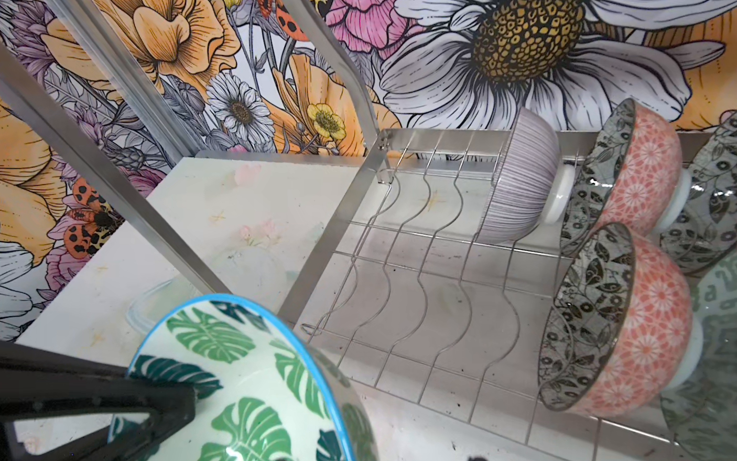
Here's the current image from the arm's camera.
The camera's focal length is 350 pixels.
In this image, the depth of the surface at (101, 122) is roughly 0.64 m.
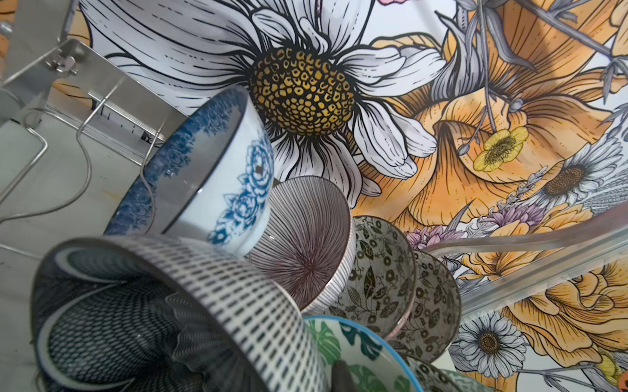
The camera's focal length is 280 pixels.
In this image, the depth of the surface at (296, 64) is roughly 0.26 m.
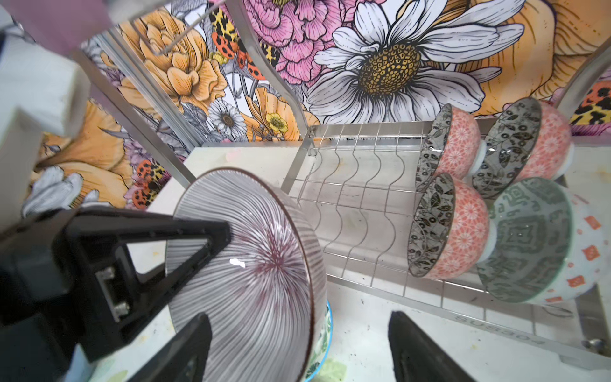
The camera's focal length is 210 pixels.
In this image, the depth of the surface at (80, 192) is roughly 0.52 m.
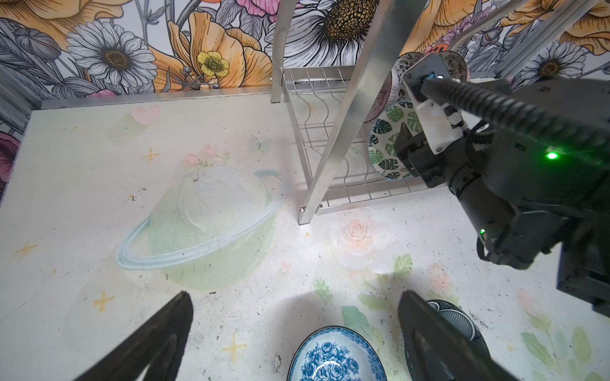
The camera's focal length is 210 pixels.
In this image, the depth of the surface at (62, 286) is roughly 0.29 m.
